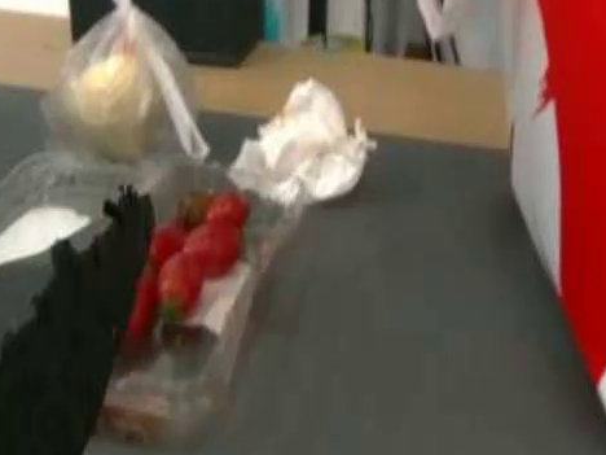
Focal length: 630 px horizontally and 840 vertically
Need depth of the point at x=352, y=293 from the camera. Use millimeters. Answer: 398
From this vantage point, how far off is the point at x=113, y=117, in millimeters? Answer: 492
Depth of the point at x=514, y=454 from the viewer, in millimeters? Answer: 303
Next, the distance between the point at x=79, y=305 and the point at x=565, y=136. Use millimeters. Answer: 248
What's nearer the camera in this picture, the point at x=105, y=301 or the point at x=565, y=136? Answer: point at x=105, y=301
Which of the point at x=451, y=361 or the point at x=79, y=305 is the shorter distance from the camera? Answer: point at x=79, y=305
